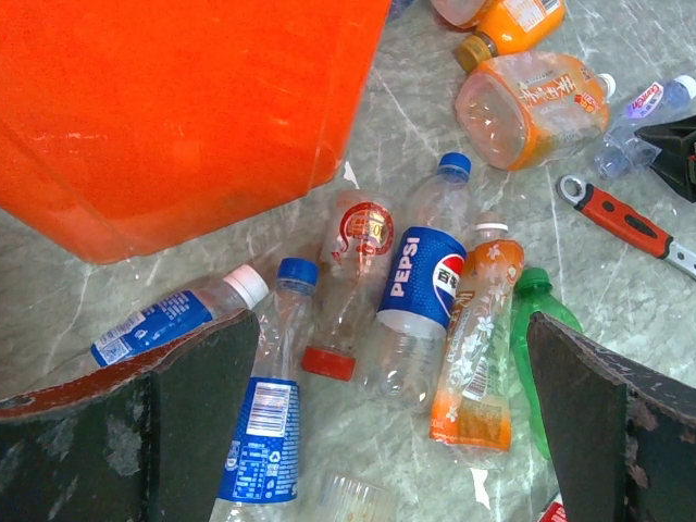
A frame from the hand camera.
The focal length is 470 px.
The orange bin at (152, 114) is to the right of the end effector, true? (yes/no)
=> No.
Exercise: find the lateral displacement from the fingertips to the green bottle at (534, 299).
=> Right by 11.4 cm.
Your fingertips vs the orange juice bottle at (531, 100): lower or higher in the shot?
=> Lower.
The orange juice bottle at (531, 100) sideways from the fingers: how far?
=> Right by 12.4 cm.
